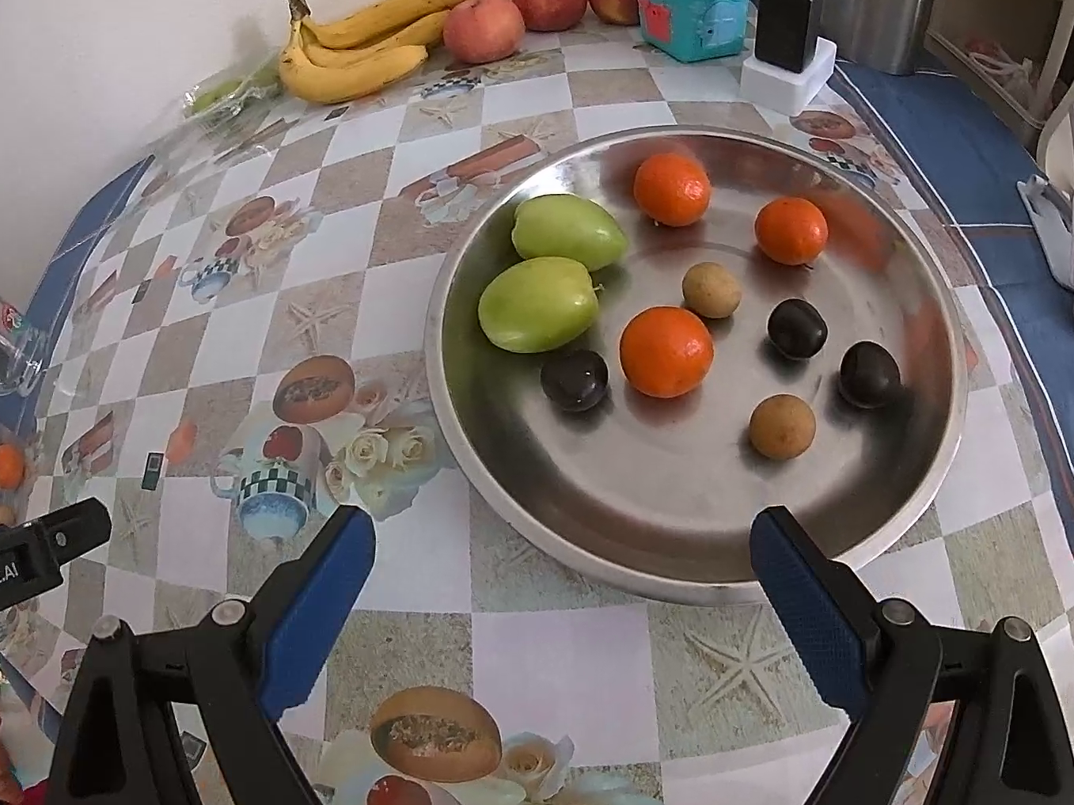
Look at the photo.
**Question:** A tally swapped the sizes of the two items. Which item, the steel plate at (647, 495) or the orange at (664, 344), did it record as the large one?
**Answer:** The orange.

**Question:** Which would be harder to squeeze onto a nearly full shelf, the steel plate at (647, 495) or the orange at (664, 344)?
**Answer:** The steel plate.

